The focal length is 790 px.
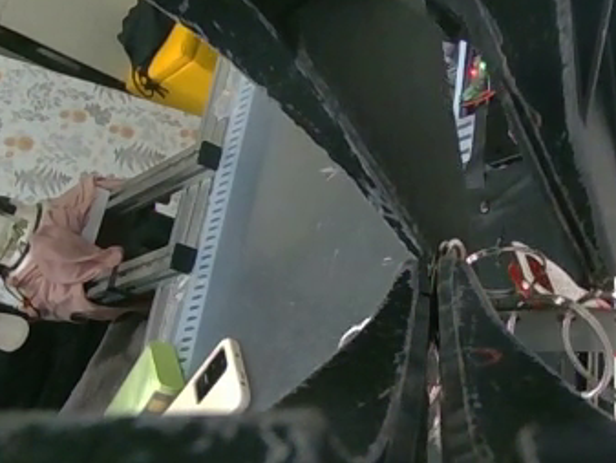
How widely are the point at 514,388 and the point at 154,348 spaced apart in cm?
77.3

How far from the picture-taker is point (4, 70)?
253.1 cm

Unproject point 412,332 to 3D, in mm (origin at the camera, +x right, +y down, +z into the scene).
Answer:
(14, 13, 105)

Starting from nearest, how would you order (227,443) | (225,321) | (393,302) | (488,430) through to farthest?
(227,443) < (488,430) < (393,302) < (225,321)

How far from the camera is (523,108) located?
0.448ft

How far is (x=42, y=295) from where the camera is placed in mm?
1092

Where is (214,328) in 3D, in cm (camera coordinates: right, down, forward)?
(-8.5, 9.2, 79.5)

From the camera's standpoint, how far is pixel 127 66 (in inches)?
109.66

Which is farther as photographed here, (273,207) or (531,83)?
(273,207)

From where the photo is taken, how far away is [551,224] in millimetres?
154

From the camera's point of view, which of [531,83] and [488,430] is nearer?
[488,430]

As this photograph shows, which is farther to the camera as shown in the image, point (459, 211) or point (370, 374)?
point (459, 211)

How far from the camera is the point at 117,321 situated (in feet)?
3.64

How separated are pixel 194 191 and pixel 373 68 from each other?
2.648 feet

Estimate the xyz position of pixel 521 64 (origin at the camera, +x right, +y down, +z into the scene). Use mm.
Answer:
(37, -28, 130)

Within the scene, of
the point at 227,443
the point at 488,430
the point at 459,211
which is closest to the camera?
the point at 227,443

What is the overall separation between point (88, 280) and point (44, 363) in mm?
185

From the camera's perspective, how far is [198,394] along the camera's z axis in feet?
2.47

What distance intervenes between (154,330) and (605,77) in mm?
795

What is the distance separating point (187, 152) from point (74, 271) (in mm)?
236

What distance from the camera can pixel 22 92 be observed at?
2535 millimetres

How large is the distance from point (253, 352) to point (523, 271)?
1.877 ft

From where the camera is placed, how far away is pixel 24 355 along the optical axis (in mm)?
1156
